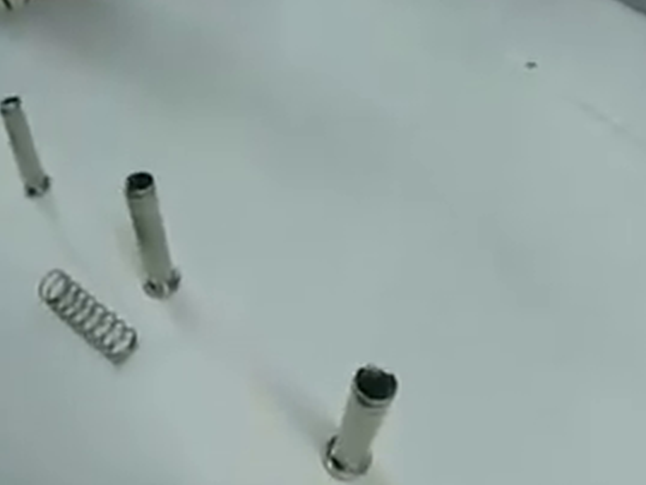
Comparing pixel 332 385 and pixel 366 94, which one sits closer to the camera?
pixel 332 385

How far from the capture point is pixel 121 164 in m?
0.272

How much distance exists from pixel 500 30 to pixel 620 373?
16.59 inches

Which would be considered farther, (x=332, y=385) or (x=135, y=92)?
(x=135, y=92)

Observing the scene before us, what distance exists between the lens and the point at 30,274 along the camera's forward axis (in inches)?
8.26

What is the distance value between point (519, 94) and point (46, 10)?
1.638 ft

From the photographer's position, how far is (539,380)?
7.63 inches

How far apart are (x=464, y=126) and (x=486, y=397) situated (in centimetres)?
20.4

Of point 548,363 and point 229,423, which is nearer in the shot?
point 229,423

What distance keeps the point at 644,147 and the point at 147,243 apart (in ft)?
1.281

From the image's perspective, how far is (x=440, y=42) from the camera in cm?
44.4

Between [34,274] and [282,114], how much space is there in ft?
0.591

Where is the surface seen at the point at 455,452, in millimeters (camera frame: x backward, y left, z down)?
(-168, -49, 74)

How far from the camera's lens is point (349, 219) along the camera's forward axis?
0.251 meters

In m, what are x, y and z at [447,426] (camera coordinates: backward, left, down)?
(-0.176, -0.048, 0.067)

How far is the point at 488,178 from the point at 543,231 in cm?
4.8

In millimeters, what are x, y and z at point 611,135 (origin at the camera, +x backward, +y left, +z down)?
(-364, -236, -95)

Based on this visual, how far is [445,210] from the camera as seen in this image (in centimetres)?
26.4

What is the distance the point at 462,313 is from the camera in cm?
21.5

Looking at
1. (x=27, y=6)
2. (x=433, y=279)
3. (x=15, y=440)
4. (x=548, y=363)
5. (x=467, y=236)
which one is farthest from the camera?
(x=27, y=6)

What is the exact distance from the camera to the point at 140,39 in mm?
404

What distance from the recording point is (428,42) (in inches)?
17.29

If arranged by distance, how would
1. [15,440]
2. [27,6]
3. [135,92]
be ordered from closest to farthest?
[15,440], [135,92], [27,6]
